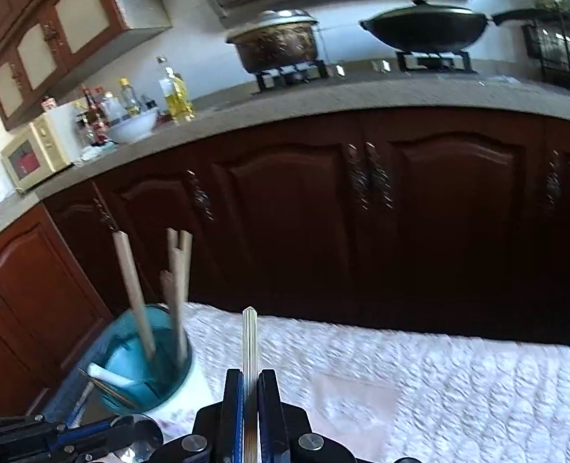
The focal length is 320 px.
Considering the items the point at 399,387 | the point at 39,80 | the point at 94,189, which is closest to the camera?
the point at 399,387

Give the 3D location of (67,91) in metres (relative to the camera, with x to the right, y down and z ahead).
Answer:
(-1.099, -0.831, 1.310)

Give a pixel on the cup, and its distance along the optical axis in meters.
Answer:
(149, 371), 0.326 meters

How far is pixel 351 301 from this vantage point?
85.4cm

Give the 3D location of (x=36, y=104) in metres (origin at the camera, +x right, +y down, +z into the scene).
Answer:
(-1.168, -0.725, 1.147)

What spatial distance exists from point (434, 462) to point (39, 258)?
1369 mm

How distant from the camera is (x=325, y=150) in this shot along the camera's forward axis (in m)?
0.664

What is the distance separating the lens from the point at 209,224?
861mm

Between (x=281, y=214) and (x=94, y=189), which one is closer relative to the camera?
(x=281, y=214)

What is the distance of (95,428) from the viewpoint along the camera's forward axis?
15.2 centimetres

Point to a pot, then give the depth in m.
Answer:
(275,42), 0.709 m

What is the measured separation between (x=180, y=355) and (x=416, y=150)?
0.567 metres

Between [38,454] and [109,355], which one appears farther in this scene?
[109,355]

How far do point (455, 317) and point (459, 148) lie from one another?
0.447m

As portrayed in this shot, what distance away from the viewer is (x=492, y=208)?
58.9 centimetres

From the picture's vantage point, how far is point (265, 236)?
2.719ft

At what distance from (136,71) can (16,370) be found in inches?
54.82

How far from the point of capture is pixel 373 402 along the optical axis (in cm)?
30.0

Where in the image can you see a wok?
[426,28]

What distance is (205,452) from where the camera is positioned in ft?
0.213
